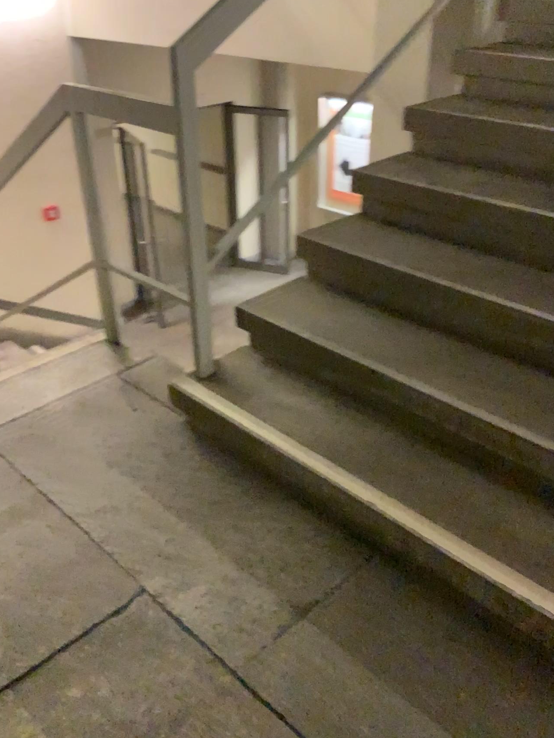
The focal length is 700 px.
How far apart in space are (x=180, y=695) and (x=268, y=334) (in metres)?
1.09

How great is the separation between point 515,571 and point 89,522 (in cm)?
107

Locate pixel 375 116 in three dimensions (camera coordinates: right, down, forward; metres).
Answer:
(0.57, -1.46, 3.99)

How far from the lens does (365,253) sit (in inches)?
85.7

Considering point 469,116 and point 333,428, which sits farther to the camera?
point 469,116

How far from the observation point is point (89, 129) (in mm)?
2277

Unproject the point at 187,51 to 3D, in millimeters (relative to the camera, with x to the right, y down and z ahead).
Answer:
(-222, -779, 1687)

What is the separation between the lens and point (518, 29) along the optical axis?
2620 millimetres

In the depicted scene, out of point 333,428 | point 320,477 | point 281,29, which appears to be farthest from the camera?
point 281,29

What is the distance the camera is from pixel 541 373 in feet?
6.08

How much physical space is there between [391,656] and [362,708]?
136 mm

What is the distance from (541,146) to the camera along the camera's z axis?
2.17 m

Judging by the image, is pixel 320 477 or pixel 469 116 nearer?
pixel 320 477

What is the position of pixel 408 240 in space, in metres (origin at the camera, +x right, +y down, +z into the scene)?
(0.44, -0.43, 2.30)

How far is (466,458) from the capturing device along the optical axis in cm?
181

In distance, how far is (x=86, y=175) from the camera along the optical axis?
2354mm

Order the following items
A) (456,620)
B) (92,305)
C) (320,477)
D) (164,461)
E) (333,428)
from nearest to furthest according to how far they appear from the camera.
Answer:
(456,620) < (320,477) < (333,428) < (164,461) < (92,305)

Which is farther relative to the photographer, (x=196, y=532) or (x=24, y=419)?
(x=24, y=419)

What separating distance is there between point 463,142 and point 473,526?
1.39 m

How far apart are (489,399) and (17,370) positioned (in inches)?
65.5

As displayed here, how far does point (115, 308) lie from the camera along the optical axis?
8.30 ft

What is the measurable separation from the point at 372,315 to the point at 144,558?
995mm

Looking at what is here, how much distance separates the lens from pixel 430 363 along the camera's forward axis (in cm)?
191
